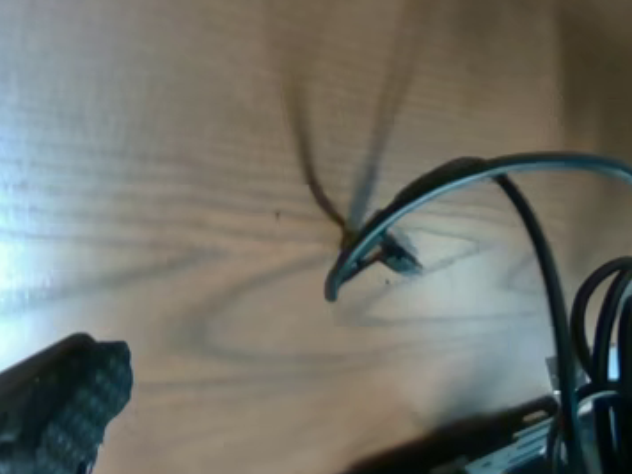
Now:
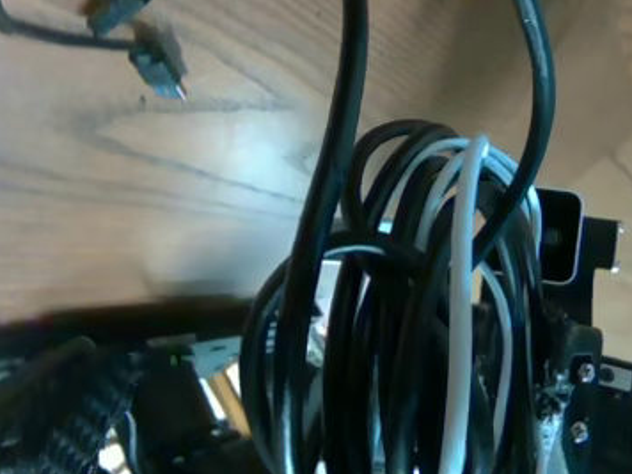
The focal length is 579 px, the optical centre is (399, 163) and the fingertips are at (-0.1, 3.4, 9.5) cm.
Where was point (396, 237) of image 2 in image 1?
[623, 378]
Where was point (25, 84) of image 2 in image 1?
[317, 302]
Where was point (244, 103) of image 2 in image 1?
[456, 256]
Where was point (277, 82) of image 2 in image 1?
[476, 232]
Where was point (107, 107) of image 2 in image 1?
[366, 296]
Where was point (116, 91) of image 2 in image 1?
[370, 283]
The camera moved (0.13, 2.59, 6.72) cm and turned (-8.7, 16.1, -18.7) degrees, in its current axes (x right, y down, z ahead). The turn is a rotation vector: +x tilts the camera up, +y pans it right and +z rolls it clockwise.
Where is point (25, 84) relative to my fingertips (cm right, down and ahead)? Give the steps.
Match in image 1: (317, 302)
Lens distortion: small
Corrected for the turn = (317, 302) rotated by (8.7, -16.1, 18.7) degrees = (116, 158)
Disparity in x = 116 - 25 = 91 px
Pixels from centre = 116 - 399 = -283 px
Depth = (focal length × move right - pixels from centre × move ahead) / disparity = (579 × 0.13 - (-283) × 6.72) / 91 = (75.27 - (-1901.76)) / 91 = 1977.03 / 91 = 21.7 cm
Right of the camera = (x - centre x) × depth / focal length = (25 - 399) × 21.7 / 579 = -14.0 cm
Down from the camera = (y - centre y) × depth / focal length = (84 - 163) × 21.7 / 579 = -3.0 cm
Offset = (right, down, depth) - fingertips = (-14.0, -3.0, 21.7) - (-0.1, 3.4, 9.5) = (-13.9, -6.4, 12.2) cm
If I closed now, would that point be between the fingertips? no
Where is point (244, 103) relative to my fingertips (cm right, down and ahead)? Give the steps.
Match in image 1: (456, 256)
Lens distortion: small
Corrected for the turn = (456, 256) rotated by (8.7, -16.1, 18.7) degrees = (276, 156)
Disparity in y = 156 - 103 = 53 px
Pixels from centre = 156 - 163 = -7 px
Depth = (focal length × move down - pixels from centre × move ahead) / disparity = (579 × 2.59 - (-7) × 6.72) / 53 = (1499.61 - (-47.04)) / 53 = 1546.65 / 53 = 29.2 cm
Right of the camera = (x - centre x) × depth / focal length = (244 - 399) × 29.2 / 579 = -7.8 cm
Down from the camera = (y - centre y) × depth / focal length = (103 - 163) × 29.2 / 579 = -3.0 cm
Offset = (right, down, depth) - fingertips = (-7.8, -3.0, 29.2) - (-0.1, 3.4, 9.5) = (-7.7, -6.4, 19.7) cm
If I closed now, would that point be between the fingertips? no
